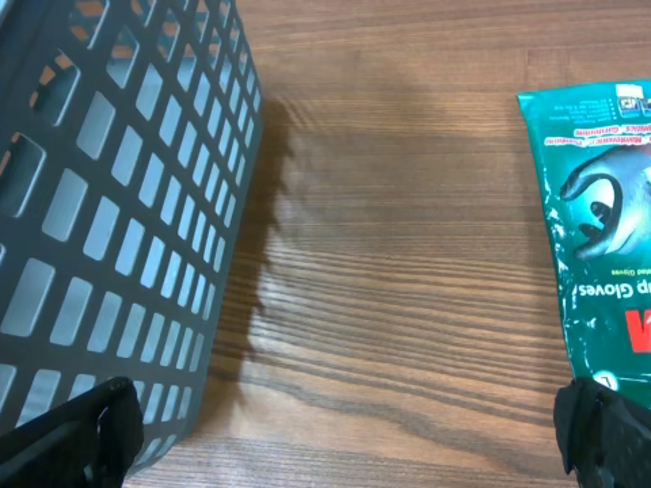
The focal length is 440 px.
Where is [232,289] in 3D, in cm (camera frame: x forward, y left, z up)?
(38.6, 7.9, -3.9)

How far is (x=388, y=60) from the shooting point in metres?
0.443

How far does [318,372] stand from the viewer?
0.345m

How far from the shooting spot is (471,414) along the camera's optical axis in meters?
0.311

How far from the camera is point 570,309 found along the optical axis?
0.307 metres

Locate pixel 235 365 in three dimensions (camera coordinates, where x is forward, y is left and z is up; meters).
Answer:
(0.362, 0.072, -0.098)

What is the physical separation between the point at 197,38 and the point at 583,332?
12.63 inches

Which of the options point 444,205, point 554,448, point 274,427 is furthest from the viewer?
point 444,205

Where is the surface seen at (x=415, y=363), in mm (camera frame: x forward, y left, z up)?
(332, -69, -92)

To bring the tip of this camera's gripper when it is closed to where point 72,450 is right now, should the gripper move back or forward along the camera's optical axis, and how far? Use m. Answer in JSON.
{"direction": "back", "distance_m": 0.018}

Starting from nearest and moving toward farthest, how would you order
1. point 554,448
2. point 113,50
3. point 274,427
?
point 113,50, point 554,448, point 274,427

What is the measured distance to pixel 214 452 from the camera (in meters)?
0.341

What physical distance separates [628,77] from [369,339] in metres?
0.334

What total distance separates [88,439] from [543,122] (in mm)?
390

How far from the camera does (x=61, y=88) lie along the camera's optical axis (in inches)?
6.51

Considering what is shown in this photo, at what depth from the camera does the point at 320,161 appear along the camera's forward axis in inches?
16.31

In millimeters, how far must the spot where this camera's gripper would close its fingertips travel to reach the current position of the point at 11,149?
141

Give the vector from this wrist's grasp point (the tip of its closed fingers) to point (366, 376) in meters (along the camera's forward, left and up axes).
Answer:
(0.241, -0.027, -0.068)

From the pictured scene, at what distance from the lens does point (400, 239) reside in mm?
370

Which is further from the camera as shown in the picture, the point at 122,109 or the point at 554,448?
the point at 554,448

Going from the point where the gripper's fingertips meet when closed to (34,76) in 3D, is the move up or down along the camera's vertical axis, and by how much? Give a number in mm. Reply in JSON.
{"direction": "up", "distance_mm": 90}

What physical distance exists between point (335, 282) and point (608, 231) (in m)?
0.216

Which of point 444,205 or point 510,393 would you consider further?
point 444,205

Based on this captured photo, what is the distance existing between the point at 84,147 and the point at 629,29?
1.556ft

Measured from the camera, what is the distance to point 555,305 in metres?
0.324

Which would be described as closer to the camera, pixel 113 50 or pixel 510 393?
pixel 113 50

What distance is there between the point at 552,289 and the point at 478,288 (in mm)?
56
